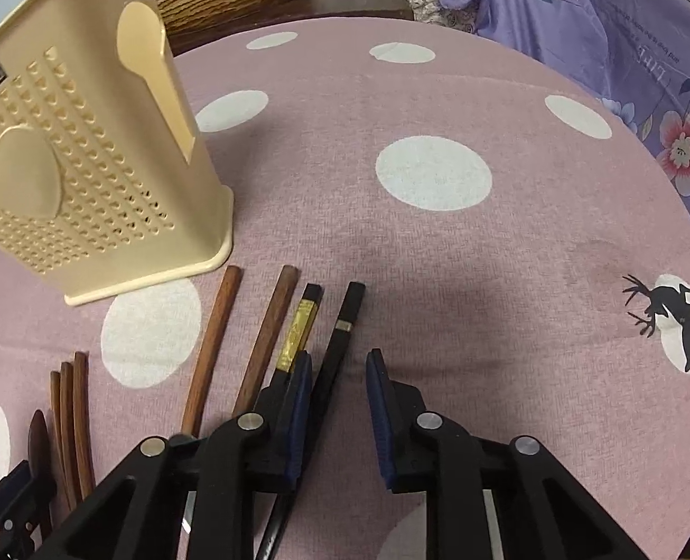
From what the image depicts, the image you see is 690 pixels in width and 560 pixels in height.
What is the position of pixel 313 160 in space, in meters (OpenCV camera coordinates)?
(-0.020, -0.076, 0.196)

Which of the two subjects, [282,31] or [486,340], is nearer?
[486,340]

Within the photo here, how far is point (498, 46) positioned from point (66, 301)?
1.656 feet

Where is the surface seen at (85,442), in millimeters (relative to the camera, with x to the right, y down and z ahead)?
(-136, 86, 113)

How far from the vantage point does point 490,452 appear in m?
0.066

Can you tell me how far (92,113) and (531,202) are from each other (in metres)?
0.213

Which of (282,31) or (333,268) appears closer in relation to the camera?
(333,268)

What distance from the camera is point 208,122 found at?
240 millimetres

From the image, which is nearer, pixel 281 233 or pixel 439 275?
pixel 439 275

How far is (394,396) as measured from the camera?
90 mm

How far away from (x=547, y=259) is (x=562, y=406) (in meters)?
0.075

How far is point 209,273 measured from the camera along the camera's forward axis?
16.0 centimetres

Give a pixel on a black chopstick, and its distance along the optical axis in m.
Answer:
(333, 360), 0.128 m

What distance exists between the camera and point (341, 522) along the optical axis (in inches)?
3.87

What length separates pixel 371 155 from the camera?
19.2 centimetres

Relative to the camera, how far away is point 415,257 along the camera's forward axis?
153 millimetres

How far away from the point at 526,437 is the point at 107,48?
0.522ft

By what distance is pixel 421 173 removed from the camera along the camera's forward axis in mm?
181
